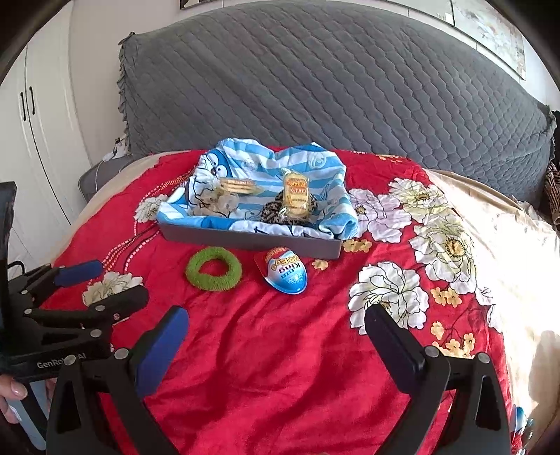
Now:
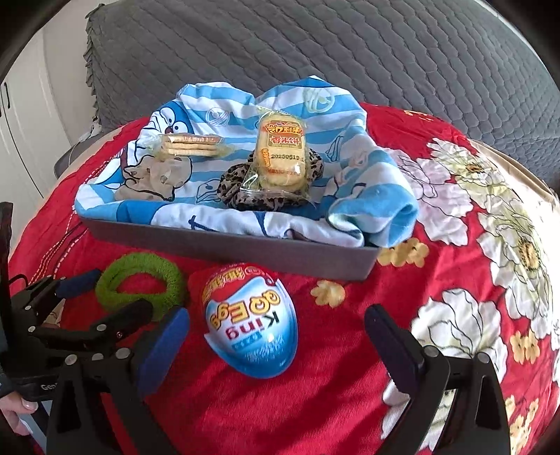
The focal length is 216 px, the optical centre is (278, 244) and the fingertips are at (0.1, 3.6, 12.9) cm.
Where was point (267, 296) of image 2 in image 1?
[295, 257]
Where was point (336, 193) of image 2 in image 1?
[323, 218]
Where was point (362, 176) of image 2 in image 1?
[335, 210]
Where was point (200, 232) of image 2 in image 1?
[260, 234]
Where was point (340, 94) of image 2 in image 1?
[330, 156]
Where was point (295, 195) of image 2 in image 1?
[303, 219]
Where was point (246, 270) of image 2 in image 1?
[285, 248]
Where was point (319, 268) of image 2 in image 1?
[315, 251]
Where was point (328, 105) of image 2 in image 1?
[322, 163]
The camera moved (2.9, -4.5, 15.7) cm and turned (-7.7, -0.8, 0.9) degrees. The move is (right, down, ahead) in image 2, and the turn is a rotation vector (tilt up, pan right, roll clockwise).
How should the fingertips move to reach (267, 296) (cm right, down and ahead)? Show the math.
Same point in image 1: (295, 257)
Lens distortion: small
With the camera's turn undone = (295, 257) rotated by (7.7, 0.8, -0.9) degrees = (298, 228)
Parallax in y = 228 - 296 = -68 px
Pixels from centre = 228 - 244 = -16 px
Depth = (focal length * move down - pixels from centre * move ahead) / parallax = (216 * (-4.5) - (-16) * 15.7) / (-68) = (-972 - (-251.2)) / (-68) = -720.8 / (-68) = 10.6 cm
Right of the camera = (x - centre x) * depth / focal length = (267 - 278) * 10.6 / 216 = -0.5 cm
Down from the camera = (y - centre y) * depth / focal length = (296 - 244) * 10.6 / 216 = 2.6 cm
From the fingertips = (right, down, depth) - fingertips = (-0.5, 2.6, 10.6) - (0.1, 3.6, 12.9) = (-0.6, -1.0, -2.3) cm
Between the fingers? maybe
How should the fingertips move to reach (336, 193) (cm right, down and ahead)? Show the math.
Same point in image 1: (323, 218)
Lens distortion: small
With the camera's turn undone = (323, 218) rotated by (7.7, 0.8, -0.9) degrees = (327, 187)
Parallax in x = 327 - 336 = -9 px, too small to triangulate
Depth by eye ≈ 15.2 cm
Right of the camera ≈ 4.3 cm
Down from the camera ≈ -3.8 cm
From the fingertips = (right, down, depth) - fingertips = (4.3, -3.8, 15.2) - (0.1, 3.6, 12.9) = (4.2, -7.4, 2.3) cm
Between the fingers? no
